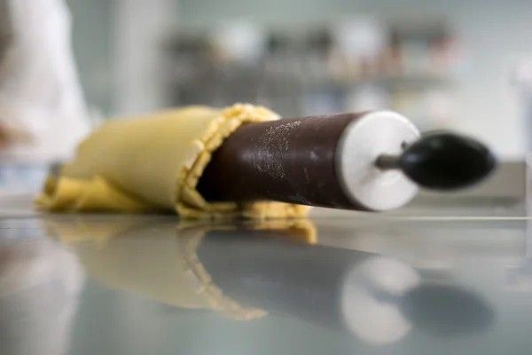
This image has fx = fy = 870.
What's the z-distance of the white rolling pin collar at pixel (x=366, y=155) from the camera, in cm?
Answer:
64.0 centimetres
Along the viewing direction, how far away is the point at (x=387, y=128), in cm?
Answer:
65.0 centimetres
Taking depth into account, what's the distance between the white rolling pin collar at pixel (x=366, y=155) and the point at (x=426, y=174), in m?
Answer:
0.060 metres
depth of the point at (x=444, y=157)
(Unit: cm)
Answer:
58.7 centimetres
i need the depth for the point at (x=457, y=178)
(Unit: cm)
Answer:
58.7 centimetres
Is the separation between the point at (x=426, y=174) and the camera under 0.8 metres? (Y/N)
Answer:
Y
